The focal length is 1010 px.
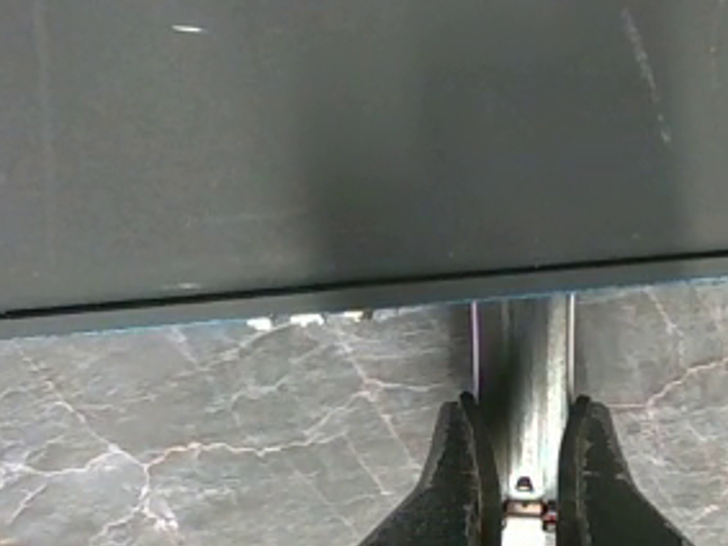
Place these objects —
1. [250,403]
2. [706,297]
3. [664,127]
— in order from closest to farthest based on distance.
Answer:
1. [664,127]
2. [706,297]
3. [250,403]

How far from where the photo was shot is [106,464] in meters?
0.173

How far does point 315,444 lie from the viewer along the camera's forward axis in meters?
0.165

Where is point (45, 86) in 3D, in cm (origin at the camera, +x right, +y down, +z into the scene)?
(-2.9, -1.7, 10.1)

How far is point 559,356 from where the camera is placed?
0.144 meters

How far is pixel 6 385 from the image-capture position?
0.169 metres

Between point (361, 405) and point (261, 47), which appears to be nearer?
point (261, 47)

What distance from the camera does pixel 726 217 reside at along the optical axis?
0.310 ft

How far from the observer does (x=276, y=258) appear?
0.104 meters

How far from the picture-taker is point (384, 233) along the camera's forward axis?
0.101 m

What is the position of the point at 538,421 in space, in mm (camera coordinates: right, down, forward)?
(23, 19, 130)

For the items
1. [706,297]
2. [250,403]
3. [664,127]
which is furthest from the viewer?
[250,403]

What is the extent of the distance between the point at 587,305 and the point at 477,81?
2.44 inches

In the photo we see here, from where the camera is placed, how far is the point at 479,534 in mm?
95

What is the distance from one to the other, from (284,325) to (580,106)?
0.075m

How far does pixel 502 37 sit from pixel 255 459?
9.6 centimetres

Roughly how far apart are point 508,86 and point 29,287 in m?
0.053

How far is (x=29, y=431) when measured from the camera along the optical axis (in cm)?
17.2

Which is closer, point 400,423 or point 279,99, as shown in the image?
point 279,99

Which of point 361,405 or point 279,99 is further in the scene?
point 361,405

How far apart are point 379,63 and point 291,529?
0.329 ft

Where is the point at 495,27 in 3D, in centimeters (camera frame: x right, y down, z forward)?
(1.2, -2.2, 9.1)

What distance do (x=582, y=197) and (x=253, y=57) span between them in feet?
0.109
